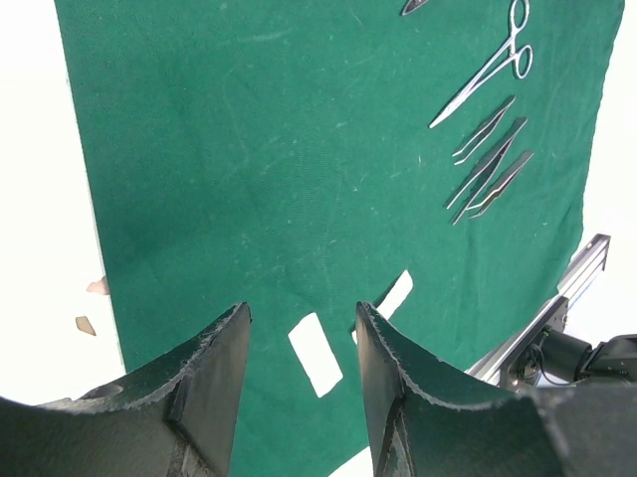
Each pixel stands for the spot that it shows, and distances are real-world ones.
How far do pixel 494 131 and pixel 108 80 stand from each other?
1.033ft

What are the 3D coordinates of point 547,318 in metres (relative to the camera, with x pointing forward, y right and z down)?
(0.574, 0.333, 0.115)

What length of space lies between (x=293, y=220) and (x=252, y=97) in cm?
7.1

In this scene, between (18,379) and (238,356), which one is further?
(18,379)

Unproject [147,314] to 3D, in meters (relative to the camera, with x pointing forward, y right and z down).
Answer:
(0.184, -0.085, 0.035)

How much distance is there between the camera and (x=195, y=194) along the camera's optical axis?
18.5 centimetres

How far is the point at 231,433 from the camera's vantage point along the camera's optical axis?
0.113 meters

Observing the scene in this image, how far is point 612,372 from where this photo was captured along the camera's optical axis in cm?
48.1

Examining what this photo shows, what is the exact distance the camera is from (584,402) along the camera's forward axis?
33 mm

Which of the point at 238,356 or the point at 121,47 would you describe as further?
the point at 121,47

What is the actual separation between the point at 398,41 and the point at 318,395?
24.8 cm

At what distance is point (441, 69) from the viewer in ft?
0.923

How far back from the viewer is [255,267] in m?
0.218

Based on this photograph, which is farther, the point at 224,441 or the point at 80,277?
the point at 80,277

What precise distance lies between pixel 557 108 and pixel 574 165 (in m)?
0.113

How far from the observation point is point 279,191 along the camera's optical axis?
0.216 m

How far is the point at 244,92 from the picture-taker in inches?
7.41

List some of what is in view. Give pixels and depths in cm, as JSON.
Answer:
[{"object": "strip", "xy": [314, 352], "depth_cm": 26.6}]
